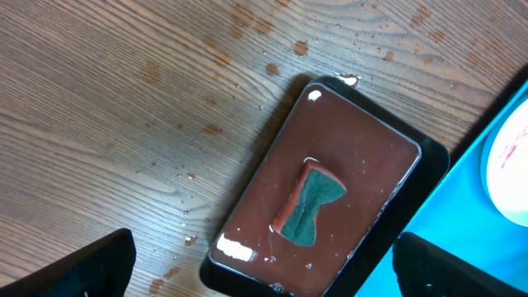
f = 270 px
sideways move needed to align with the sponge? A rough figure will do.
Best guess: 6 centimeters right.
Estimate the left/right move needed to align the gripper with the black tray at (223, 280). A rough figure will do.
Probably 5 centimeters left.
Compute the depth of the black tray in camera coordinates. A rough figure will do.
The camera is 33 centimeters from the black tray.
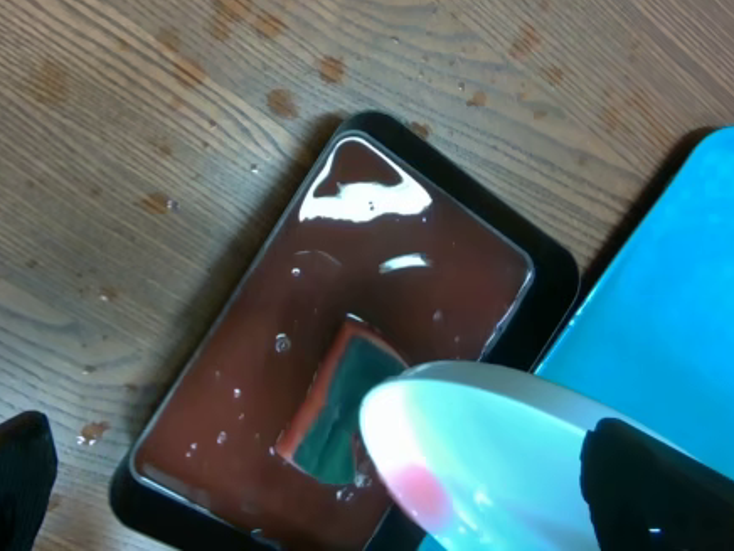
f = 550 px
sideways move needed to align with the black tray at (152, 511)? A rough figure will do.
Best guess: 10 centimeters left.
Compute the depth of the sponge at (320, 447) in camera coordinates. A rough figure will do.
The camera is 35 centimeters from the sponge.
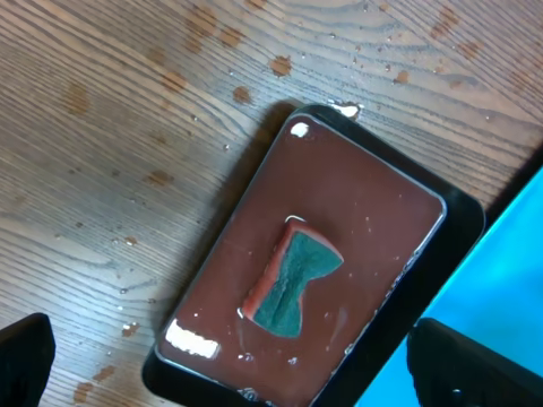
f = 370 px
sideways move needed to align with the sponge? A rough figure will do.
Best guess: 6 centimeters right.
Compute the depth of the sponge in camera coordinates. A rough figure will do.
The camera is 32 centimeters from the sponge.
